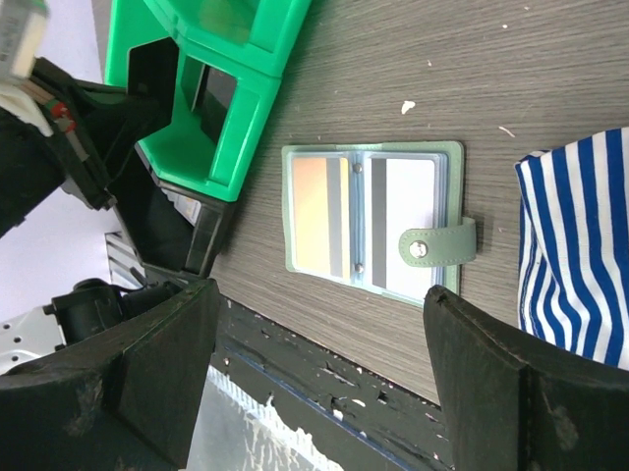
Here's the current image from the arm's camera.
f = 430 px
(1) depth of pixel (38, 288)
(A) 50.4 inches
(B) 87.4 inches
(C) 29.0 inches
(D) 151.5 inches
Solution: (C)
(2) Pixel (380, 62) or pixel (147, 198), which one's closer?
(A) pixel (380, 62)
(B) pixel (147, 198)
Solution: (A)
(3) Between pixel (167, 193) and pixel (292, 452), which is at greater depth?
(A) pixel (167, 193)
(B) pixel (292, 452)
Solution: (A)
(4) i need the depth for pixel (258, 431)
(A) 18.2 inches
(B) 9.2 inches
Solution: (A)
